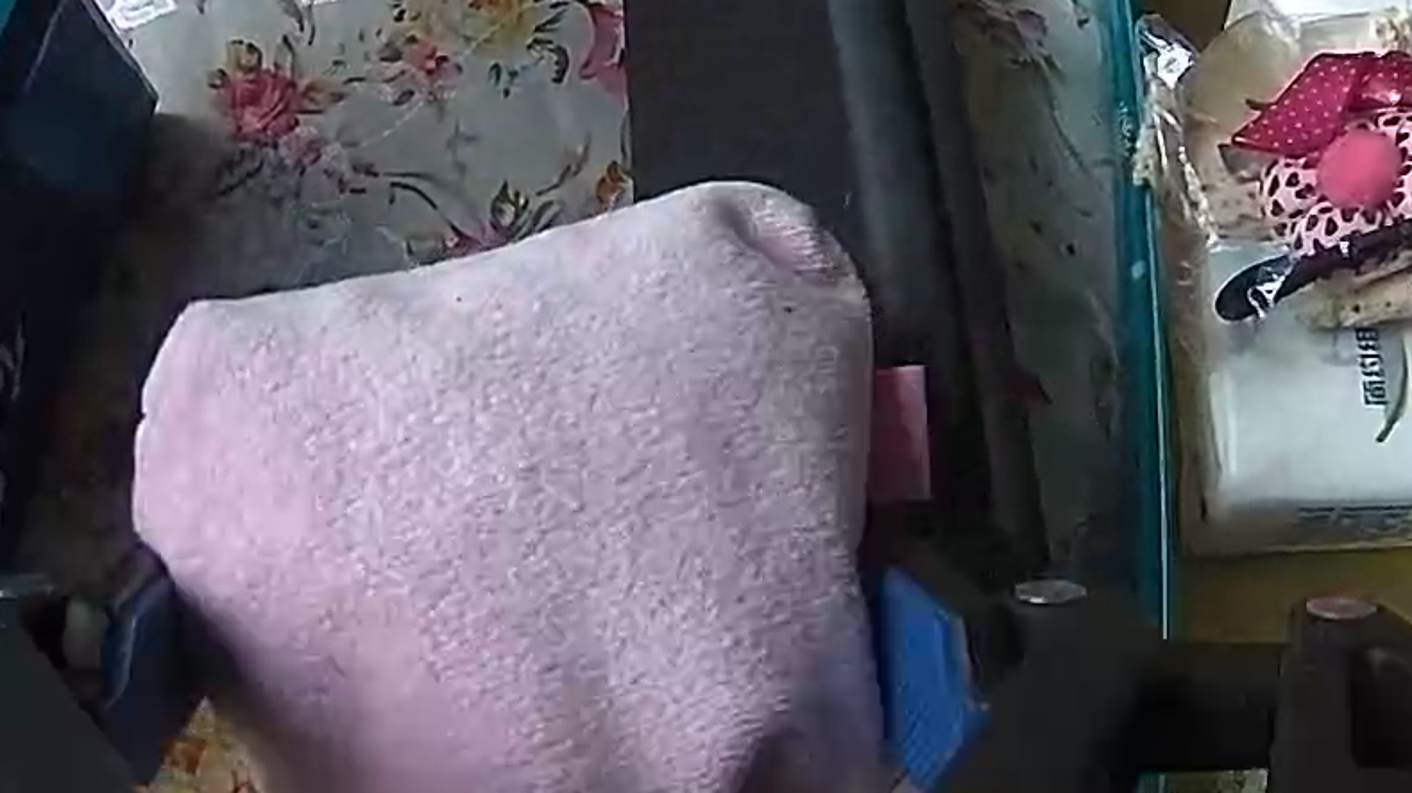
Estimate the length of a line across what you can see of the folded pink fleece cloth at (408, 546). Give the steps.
True span ≈ 6.4 cm
Edge pixels: (151, 556), (865, 529)
Span in pixels = sqrt((865 - 151)^2 + (556 - 529)^2) = 715 px
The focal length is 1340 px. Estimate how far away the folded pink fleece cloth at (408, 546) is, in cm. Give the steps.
Distance = focal length * true span / span in pixels = 1340 * 6.4 / 715 = 12.0 cm
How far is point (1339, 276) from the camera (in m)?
0.18
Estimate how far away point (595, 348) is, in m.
0.12
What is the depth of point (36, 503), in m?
0.24
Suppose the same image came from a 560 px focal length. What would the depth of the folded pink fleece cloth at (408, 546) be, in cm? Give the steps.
Distance = focal length * true span / span in pixels = 560 * 6.4 / 715 = 5.0 cm
